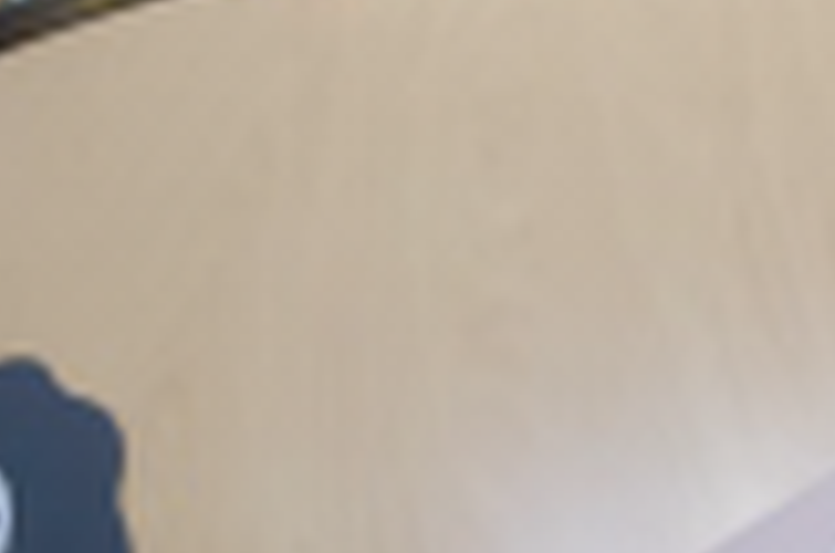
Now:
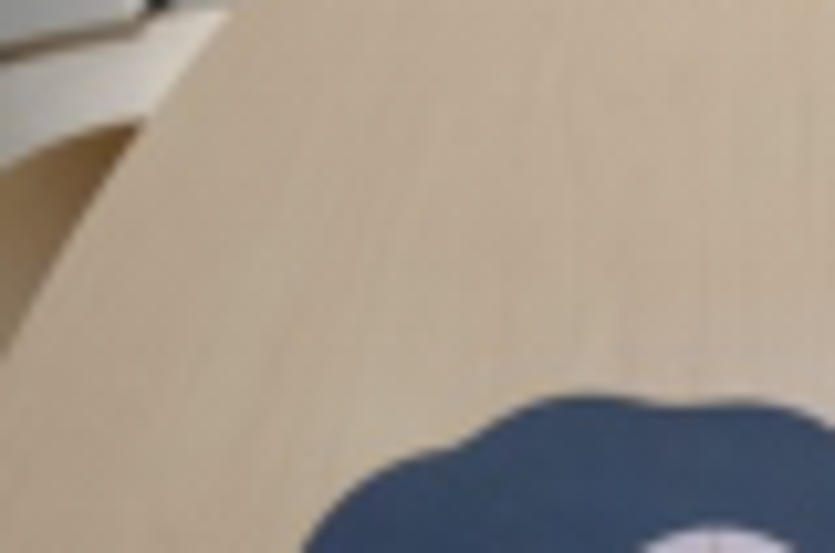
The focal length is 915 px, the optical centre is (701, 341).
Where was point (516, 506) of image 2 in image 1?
out of view
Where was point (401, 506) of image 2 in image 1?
out of view
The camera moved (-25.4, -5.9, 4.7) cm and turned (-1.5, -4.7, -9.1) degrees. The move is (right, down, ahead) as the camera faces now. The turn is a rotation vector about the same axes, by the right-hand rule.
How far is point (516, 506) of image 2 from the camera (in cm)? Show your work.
Same point in image 1: out of view, so can't triangulate
Depth ≈ 23.4 cm
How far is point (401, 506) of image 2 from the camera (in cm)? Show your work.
Same point in image 1: out of view, so can't triangulate
Depth ≈ 23.3 cm
